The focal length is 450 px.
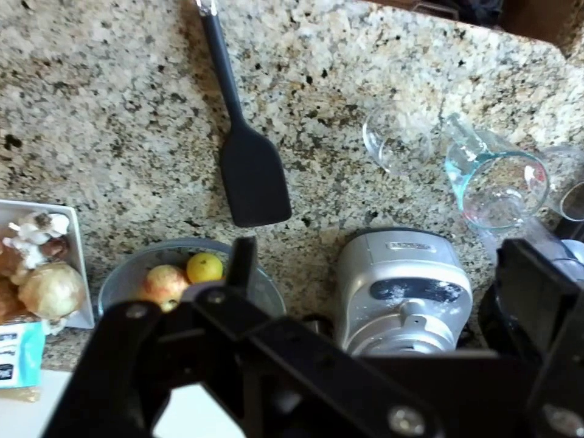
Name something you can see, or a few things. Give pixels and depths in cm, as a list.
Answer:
- spatula (255,176): 67.3 cm
- food processor (400,273): 64.4 cm

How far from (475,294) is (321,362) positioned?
0.84 meters

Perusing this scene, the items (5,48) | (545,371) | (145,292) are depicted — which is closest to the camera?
(545,371)

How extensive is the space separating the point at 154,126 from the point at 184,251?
0.693ft

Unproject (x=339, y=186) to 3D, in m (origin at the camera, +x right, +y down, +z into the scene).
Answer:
(0.074, -0.051, 0.703)

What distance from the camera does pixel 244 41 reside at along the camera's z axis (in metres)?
0.58

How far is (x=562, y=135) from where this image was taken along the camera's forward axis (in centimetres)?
66.2

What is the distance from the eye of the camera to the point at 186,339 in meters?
0.11

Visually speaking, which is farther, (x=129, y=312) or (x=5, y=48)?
(x=5, y=48)

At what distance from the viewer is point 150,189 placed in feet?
2.30

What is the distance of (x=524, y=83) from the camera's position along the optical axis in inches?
24.28

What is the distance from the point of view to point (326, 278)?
81.6cm

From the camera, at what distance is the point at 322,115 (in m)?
0.64

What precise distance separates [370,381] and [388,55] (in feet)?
1.90

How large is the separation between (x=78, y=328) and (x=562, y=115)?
0.89 metres

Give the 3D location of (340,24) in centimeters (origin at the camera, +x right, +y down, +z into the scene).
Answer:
(6.2, -24.8, 56.8)

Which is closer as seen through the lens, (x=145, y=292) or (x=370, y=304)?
(x=370, y=304)

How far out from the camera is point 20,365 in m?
0.73
